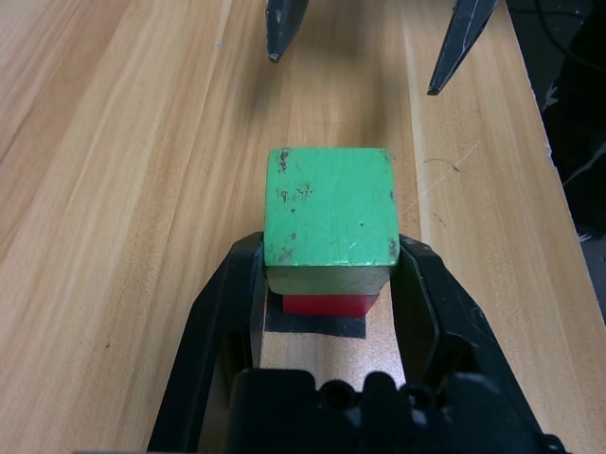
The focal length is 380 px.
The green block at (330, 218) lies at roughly 11.0 cm from the camera.
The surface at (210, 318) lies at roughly 8.0 cm from the camera.
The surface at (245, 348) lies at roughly 8.0 cm from the camera.
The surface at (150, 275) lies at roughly 19.2 cm from the camera.
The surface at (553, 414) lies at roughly 16.9 cm from the camera.
